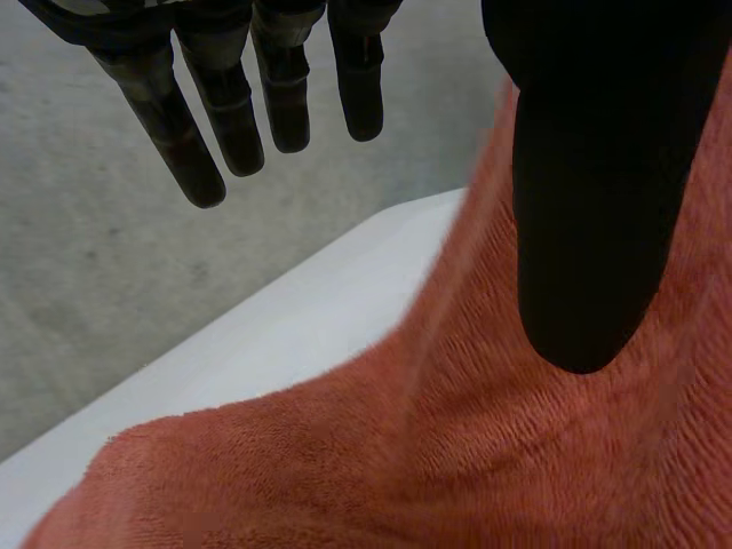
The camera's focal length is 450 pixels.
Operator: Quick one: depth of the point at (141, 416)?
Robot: Roughly 42.8 cm.
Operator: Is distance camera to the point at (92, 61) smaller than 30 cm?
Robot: No.
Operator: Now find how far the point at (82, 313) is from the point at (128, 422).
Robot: Roughly 17.6 cm.
